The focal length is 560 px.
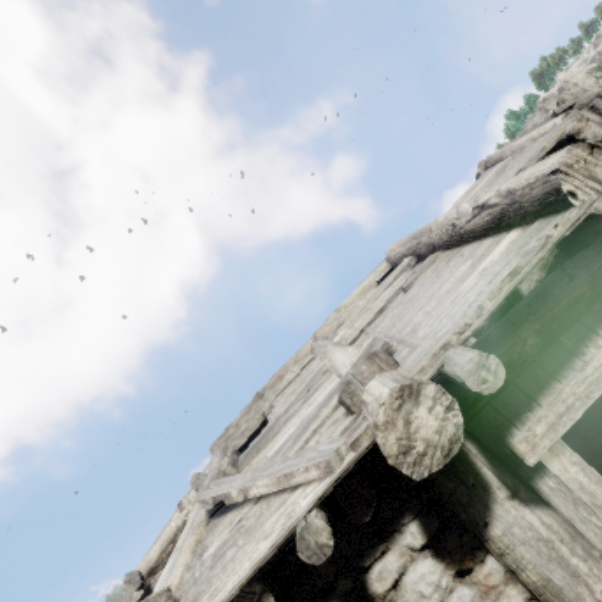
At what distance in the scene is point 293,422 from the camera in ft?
21.3

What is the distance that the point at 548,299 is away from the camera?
4.20 meters

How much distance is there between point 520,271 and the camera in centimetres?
377

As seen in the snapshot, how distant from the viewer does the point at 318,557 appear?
3443 millimetres

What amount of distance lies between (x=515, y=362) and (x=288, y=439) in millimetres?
2732

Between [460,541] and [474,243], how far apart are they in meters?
3.13

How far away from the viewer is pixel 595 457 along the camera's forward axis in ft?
25.6

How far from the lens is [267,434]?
24.5 feet

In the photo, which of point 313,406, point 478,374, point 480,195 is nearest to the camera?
point 478,374

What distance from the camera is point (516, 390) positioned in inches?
165

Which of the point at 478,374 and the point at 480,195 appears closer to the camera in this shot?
the point at 478,374

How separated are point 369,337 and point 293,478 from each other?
109 inches

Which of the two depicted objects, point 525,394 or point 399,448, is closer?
point 399,448

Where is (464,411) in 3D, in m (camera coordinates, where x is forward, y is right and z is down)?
(4.15, 1.26, 0.84)

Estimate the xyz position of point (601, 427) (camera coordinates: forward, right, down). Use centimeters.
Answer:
(786, 446, 186)

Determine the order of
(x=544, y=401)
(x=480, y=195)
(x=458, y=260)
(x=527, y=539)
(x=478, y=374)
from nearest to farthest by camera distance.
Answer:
(x=478, y=374) → (x=527, y=539) → (x=544, y=401) → (x=458, y=260) → (x=480, y=195)

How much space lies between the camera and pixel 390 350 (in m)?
5.27

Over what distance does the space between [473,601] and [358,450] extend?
1266mm

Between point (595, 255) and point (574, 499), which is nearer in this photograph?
point (574, 499)

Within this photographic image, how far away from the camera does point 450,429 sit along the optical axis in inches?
133

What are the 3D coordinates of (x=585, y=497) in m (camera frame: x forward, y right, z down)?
(3.70, 1.98, 1.36)

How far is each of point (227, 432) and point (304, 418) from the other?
3918mm

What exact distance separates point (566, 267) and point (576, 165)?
85cm
